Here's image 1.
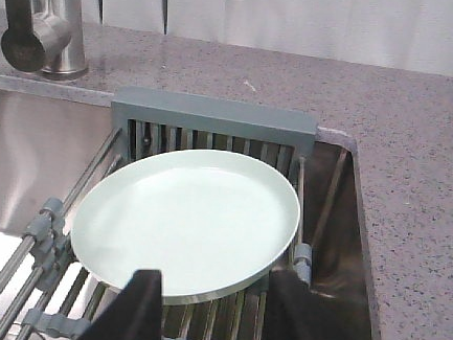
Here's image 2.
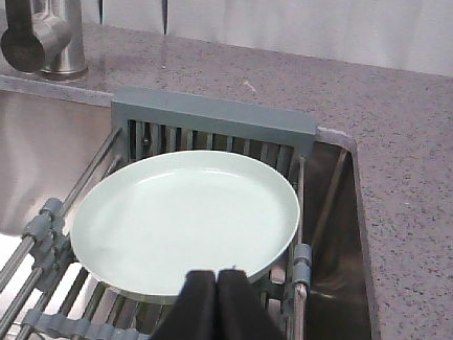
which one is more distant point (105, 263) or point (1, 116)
point (1, 116)
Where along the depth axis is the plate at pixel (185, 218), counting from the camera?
43.9 cm
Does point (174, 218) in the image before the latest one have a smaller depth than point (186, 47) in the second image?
yes
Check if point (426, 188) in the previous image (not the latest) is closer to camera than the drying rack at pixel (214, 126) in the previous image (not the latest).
yes
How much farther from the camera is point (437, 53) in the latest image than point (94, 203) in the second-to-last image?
17.3 cm
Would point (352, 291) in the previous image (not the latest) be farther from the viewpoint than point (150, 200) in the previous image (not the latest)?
no
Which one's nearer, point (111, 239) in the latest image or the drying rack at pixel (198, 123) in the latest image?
point (111, 239) in the latest image
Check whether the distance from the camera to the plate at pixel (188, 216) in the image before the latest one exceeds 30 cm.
yes
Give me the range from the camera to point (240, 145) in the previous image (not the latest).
49.2 cm
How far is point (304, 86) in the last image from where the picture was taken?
55.9 cm
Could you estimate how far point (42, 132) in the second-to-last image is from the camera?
52.8 cm
